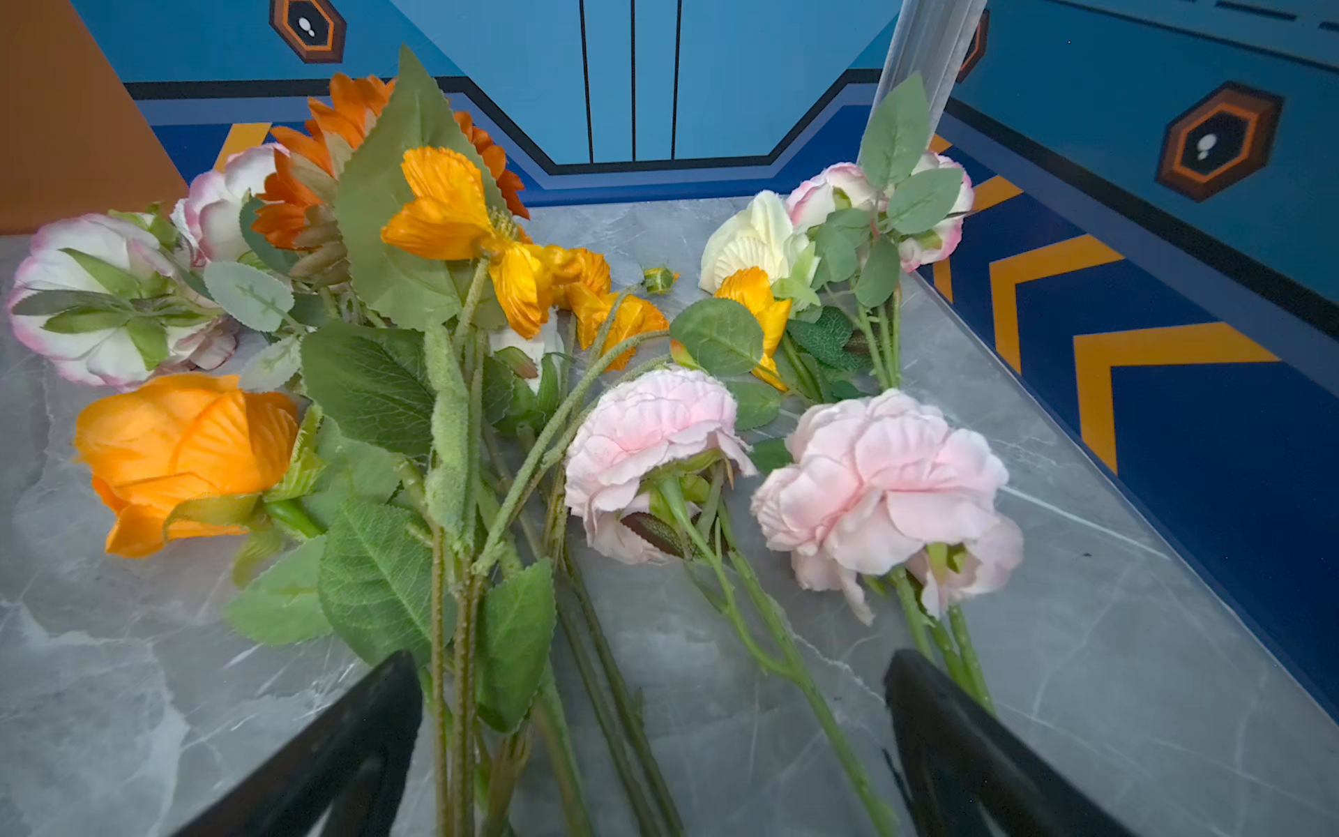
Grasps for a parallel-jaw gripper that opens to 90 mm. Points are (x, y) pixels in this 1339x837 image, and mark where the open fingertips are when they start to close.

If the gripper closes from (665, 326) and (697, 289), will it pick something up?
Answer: No

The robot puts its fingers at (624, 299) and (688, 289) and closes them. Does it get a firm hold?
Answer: Yes

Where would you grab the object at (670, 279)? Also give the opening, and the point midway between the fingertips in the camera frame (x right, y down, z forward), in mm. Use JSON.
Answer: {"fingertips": [[630, 288], [688, 303]], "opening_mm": 40, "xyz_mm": [3, -66, 303]}

